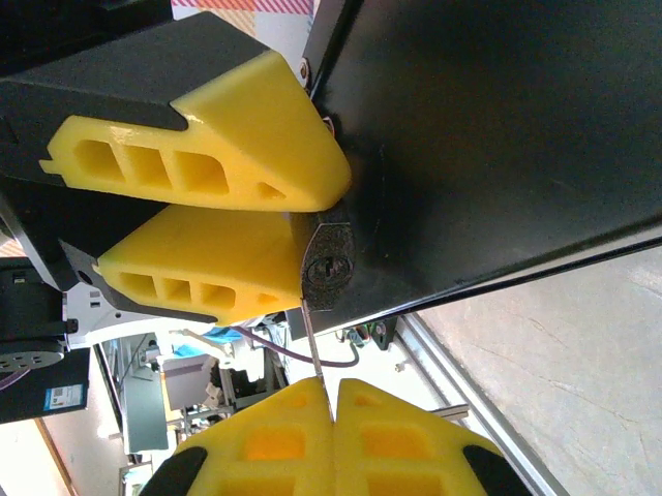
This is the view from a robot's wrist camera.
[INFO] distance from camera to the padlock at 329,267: 3.9 in
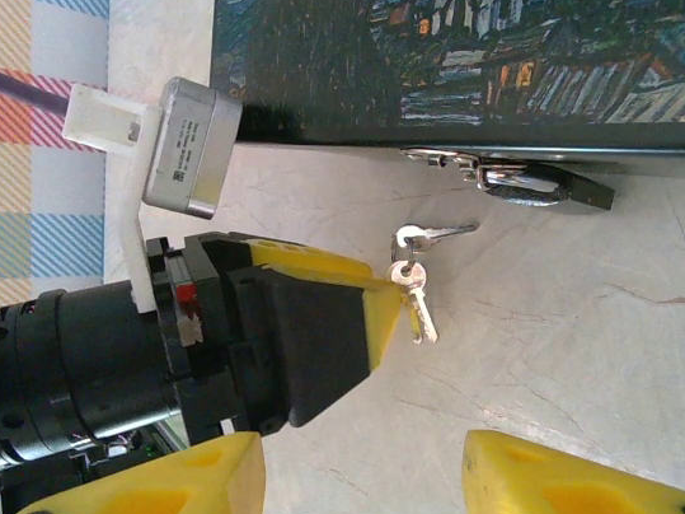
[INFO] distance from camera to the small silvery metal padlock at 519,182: 5.5 in
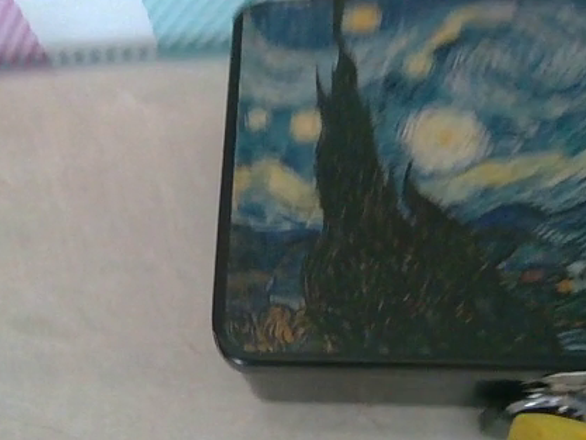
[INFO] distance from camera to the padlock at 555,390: 7.9 in
